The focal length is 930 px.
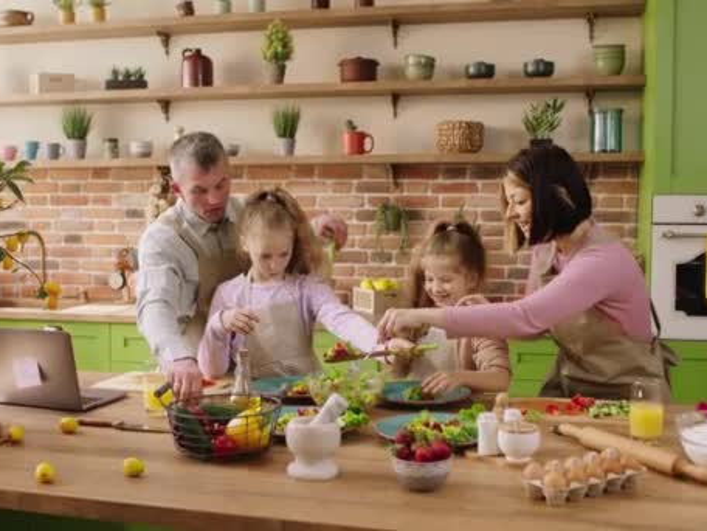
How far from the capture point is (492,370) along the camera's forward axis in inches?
102

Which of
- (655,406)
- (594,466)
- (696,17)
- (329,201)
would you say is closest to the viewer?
(594,466)

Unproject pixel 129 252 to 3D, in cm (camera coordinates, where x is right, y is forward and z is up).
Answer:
(-120, 495, 7)

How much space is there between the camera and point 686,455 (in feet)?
6.22

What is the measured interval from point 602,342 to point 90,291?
334 cm

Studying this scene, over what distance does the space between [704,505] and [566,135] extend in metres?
3.16

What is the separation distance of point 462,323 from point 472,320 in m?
0.03

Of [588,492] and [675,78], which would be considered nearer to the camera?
[588,492]

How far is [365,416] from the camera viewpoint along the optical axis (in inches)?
82.7

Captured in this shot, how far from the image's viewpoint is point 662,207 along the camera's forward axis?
4.06m

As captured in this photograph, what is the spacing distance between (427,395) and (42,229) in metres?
3.48

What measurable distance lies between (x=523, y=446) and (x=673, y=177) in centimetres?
257

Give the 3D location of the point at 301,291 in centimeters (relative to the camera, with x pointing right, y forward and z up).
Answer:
(-16, 283, -8)

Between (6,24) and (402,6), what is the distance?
7.04 feet

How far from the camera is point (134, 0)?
4.96 meters

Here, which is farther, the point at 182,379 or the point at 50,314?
the point at 50,314

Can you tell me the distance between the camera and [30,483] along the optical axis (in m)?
1.74

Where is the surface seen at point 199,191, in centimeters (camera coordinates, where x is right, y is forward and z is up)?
(-46, 276, 22)

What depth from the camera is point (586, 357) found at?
252 centimetres

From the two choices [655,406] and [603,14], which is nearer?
[655,406]

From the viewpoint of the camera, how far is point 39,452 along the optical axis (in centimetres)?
195

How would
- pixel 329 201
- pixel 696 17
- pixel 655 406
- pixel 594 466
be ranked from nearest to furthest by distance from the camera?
pixel 594 466, pixel 655 406, pixel 696 17, pixel 329 201

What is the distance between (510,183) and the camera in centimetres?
248
